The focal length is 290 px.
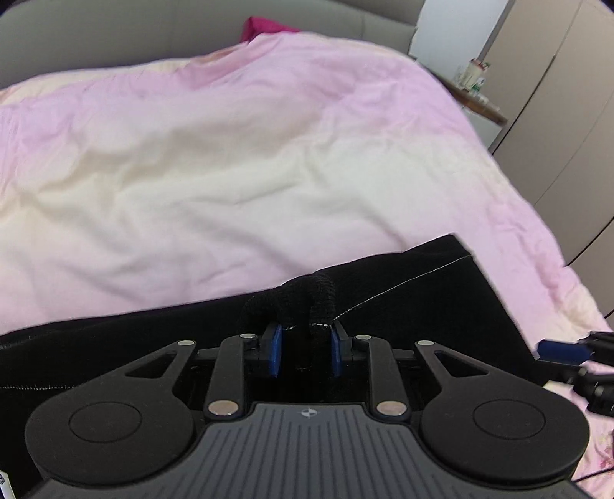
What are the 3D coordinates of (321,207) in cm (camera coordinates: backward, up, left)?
(-31.0, 5.2, -1.4)

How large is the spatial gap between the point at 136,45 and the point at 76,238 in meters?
0.75

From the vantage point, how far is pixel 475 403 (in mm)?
54

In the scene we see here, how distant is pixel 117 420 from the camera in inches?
1.82

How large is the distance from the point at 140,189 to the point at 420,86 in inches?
28.45

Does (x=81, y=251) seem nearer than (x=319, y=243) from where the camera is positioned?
Yes

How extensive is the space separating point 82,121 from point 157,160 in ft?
0.40

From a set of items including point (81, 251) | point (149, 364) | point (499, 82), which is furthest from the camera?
point (499, 82)

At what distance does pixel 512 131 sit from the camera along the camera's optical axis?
1.18 m

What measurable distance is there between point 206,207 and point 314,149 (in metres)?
0.18

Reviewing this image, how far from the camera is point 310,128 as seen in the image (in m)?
0.38

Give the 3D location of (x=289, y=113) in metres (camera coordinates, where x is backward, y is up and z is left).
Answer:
(-0.337, 0.182, 0.024)

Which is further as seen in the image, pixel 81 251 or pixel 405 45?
pixel 405 45

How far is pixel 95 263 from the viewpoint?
185mm

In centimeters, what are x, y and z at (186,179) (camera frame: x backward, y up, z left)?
(-25.8, 7.4, 12.1)

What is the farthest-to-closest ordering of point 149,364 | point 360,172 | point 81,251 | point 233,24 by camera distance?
1. point 233,24
2. point 360,172
3. point 81,251
4. point 149,364

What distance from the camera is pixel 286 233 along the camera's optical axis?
273 mm

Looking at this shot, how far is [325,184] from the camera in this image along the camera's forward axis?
0.33 meters

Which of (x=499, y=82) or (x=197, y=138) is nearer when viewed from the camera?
(x=197, y=138)

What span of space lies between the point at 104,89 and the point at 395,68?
684 mm

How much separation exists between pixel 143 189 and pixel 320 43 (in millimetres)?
511

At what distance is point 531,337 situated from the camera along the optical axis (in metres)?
0.31

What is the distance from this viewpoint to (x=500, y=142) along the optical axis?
1.28 metres
